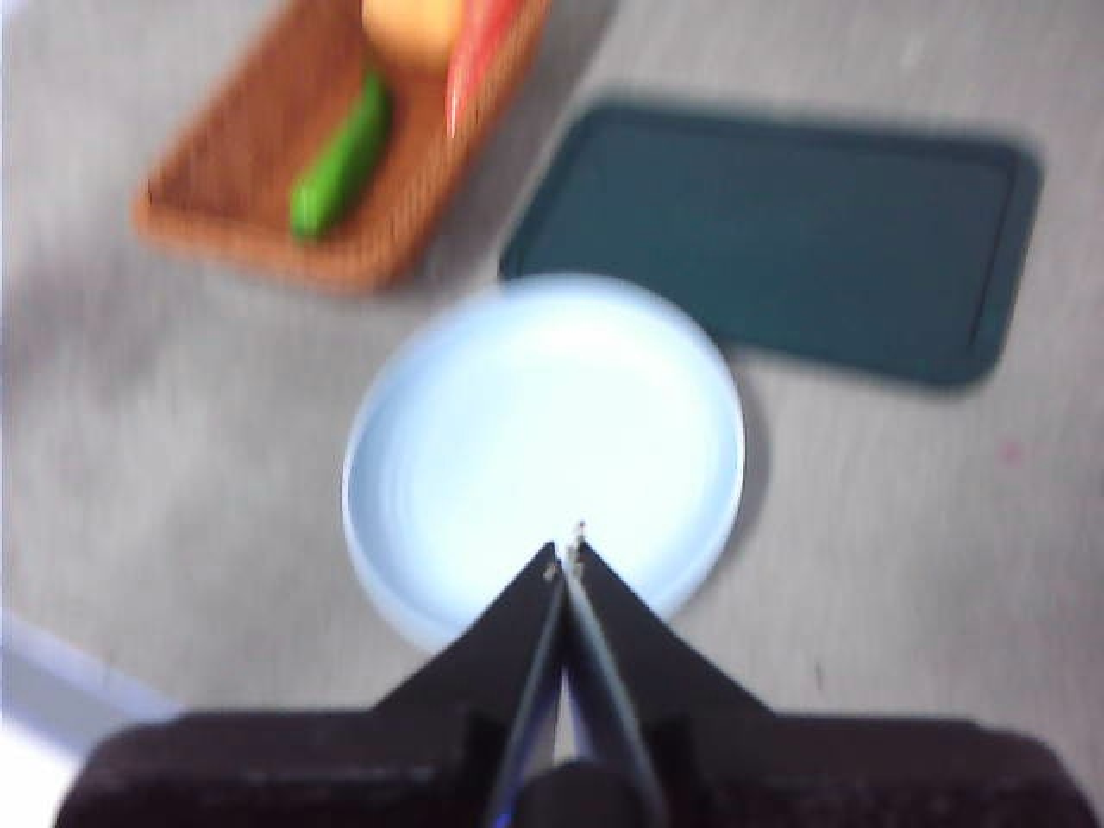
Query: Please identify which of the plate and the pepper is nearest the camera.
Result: plate
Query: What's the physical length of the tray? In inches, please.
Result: 10.5
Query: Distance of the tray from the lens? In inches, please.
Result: 16.8
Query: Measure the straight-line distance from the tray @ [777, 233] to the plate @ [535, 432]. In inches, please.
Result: 6.8
